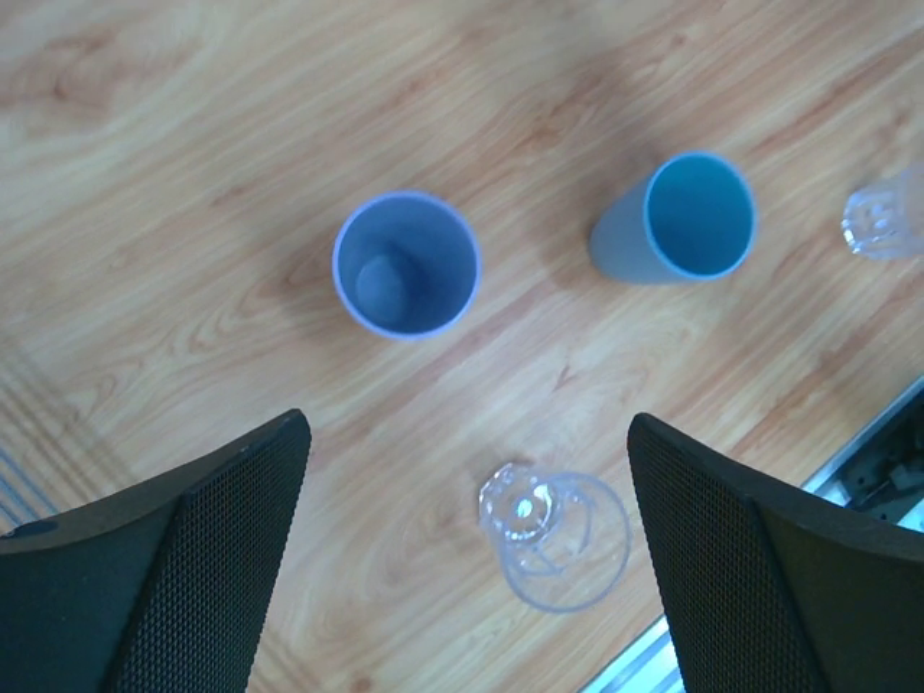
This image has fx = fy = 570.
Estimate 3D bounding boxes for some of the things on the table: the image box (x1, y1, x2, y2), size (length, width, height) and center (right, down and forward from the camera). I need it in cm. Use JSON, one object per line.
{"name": "light blue cup", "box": [589, 152, 758, 284], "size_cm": [7.9, 7.7, 10.5], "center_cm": [13.5, -7.9, 38.9]}
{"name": "light blue cup", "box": [332, 191, 481, 339], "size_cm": [7.9, 7.2, 10.2], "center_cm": [-3.8, -4.5, 35.2]}

